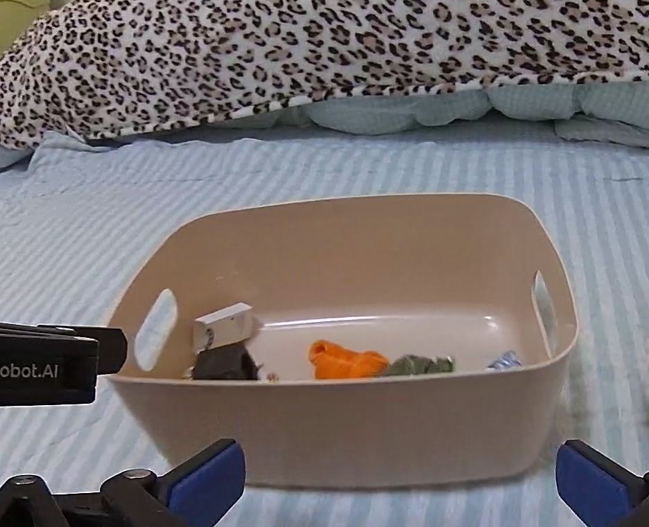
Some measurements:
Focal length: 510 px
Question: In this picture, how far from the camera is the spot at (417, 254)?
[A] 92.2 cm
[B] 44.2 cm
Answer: B

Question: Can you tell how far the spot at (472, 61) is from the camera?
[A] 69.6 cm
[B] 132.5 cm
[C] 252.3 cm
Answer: A

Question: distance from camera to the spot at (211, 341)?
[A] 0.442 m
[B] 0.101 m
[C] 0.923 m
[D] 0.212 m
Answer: A

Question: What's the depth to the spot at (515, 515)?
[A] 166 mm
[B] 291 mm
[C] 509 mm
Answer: B

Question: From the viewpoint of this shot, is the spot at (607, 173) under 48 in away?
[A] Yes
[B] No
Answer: A

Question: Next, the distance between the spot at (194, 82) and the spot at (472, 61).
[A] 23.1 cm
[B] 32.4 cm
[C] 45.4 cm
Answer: C

